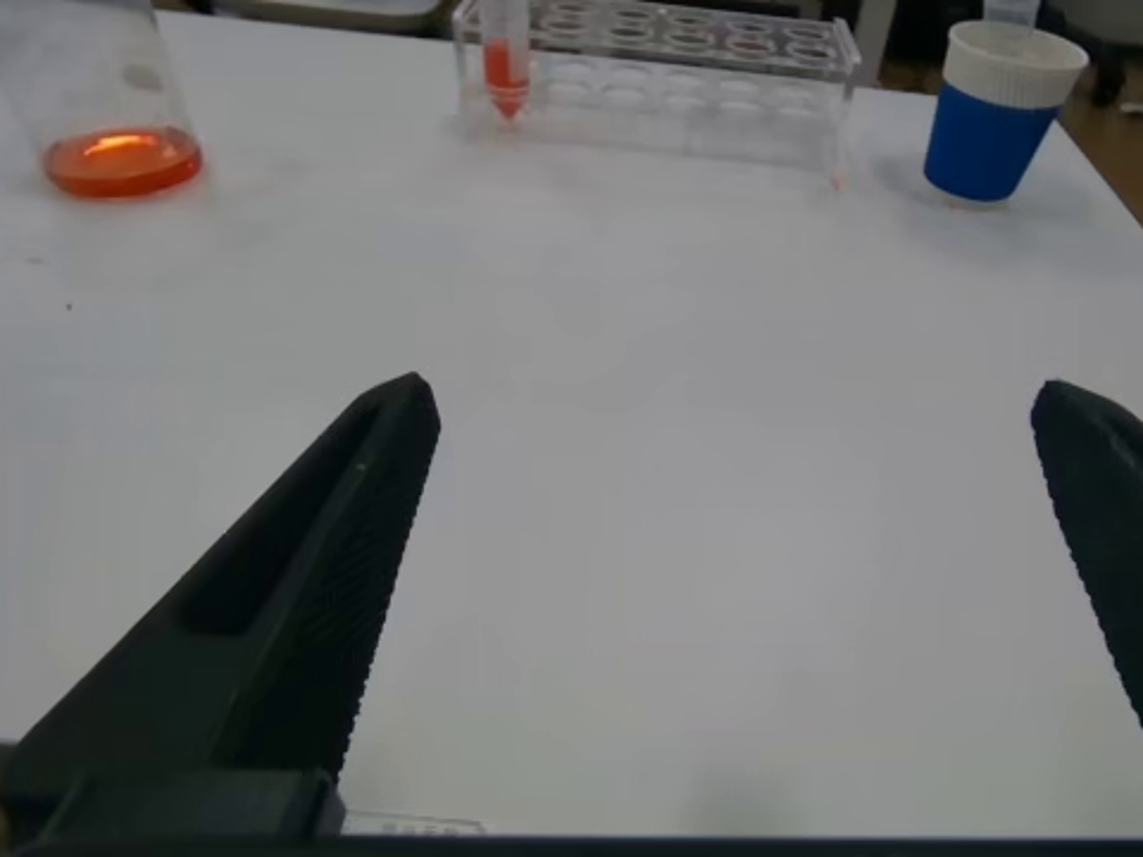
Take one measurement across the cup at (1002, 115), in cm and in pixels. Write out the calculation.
Physical size ≈ 6.3 cm
Endpoints: (939, 103), (1049, 124)
Size in the image = √((1049 - 939)² + (124 - 103)²) = 112 px
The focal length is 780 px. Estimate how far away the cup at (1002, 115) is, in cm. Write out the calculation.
Depth = focal length × physical size / size in the image = 780 × 6.3 / 112 = 43.9 cm
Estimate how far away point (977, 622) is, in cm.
26.6
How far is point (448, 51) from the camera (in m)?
0.595
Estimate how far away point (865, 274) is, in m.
0.421
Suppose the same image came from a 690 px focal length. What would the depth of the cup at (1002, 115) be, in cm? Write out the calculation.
Depth = focal length × physical size / size in the image = 690 × 6.3 / 112 = 38.8 cm
